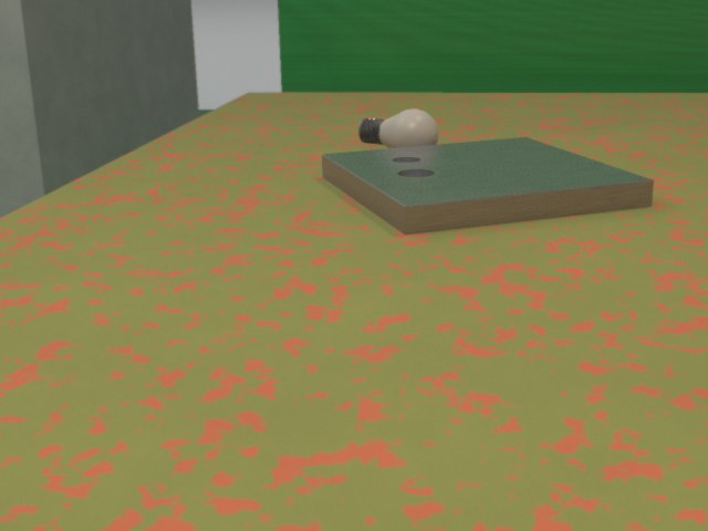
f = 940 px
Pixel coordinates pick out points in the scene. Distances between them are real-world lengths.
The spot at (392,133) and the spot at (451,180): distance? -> approximately 4.7 inches
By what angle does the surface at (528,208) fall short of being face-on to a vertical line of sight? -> approximately 90 deg
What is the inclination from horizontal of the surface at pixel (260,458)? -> approximately 0 deg
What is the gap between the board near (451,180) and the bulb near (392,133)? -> approximately 0.4 inches
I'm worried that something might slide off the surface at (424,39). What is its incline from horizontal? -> approximately 90 deg
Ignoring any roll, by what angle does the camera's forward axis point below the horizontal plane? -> approximately 18 deg
